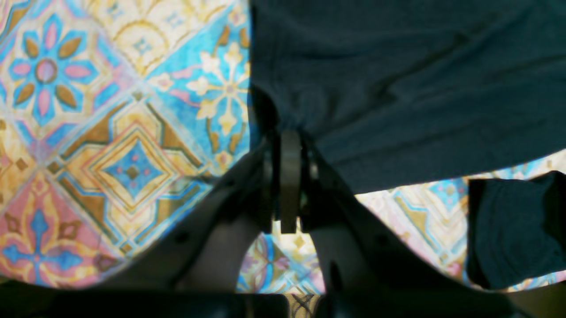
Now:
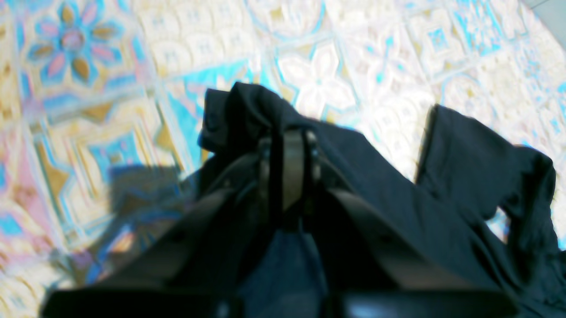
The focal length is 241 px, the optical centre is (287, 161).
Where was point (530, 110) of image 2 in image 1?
out of view
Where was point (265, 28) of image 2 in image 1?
out of view
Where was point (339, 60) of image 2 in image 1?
out of view
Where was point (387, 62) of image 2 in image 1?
out of view
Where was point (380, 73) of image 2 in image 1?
out of view
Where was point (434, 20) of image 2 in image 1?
out of view
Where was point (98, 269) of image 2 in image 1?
out of view
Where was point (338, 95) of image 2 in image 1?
out of view
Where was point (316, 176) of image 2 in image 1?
on the gripper
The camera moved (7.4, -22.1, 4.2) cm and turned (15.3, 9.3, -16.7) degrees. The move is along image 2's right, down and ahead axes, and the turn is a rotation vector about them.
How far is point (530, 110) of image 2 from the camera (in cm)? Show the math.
In image 1: out of view, so can't triangulate
Estimated depth ≈ 31.6 cm
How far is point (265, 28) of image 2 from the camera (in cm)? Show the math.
In image 1: out of view, so can't triangulate
Estimated depth ≈ 22.1 cm
